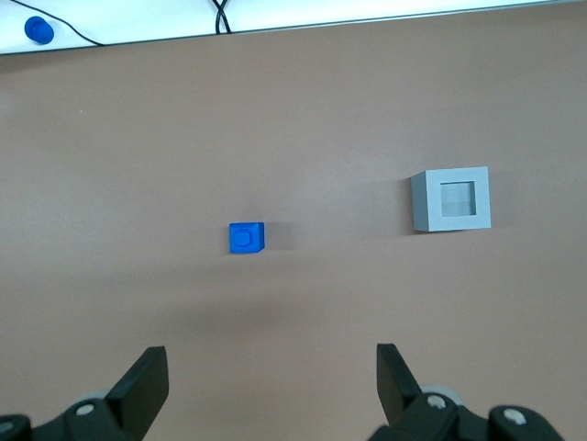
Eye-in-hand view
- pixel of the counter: (138, 138)
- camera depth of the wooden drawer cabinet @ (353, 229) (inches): not found
